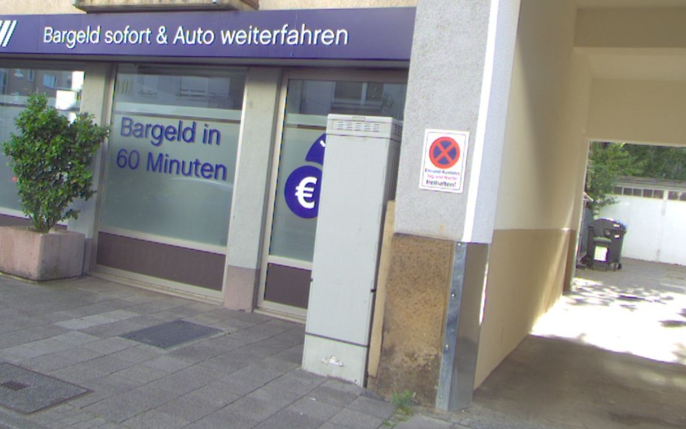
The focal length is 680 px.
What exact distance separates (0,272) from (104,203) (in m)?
1.37

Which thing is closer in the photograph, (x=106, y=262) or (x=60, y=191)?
(x=60, y=191)

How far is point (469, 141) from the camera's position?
184 inches

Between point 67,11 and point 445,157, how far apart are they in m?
5.48

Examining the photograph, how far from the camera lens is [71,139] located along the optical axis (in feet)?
23.5

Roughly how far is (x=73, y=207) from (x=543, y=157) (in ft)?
17.6

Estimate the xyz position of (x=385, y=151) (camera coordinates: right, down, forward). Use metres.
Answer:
(0.29, -0.43, 4.92)

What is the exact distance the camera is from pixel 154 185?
7.79 m

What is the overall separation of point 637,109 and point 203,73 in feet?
30.7

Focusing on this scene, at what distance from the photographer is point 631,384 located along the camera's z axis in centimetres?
646

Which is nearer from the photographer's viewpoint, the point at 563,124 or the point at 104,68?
the point at 104,68

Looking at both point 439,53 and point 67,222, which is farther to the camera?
point 67,222

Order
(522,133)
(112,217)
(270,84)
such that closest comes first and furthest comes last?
(522,133) → (270,84) → (112,217)

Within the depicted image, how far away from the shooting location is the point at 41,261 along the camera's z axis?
6.81 metres

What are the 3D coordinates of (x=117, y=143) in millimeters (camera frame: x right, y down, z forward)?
(-2712, -819, 7867)

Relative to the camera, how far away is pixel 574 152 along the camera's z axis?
38.8ft

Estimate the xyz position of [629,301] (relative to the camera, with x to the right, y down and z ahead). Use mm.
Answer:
(5550, 1638, 14076)

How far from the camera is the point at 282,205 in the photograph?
6.99 metres

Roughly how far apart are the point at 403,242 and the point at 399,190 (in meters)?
0.49

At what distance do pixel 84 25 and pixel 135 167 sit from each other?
160 cm

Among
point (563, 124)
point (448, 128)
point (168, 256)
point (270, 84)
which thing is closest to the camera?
point (448, 128)

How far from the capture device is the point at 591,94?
14.0 meters

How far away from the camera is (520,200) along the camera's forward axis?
6.48 meters
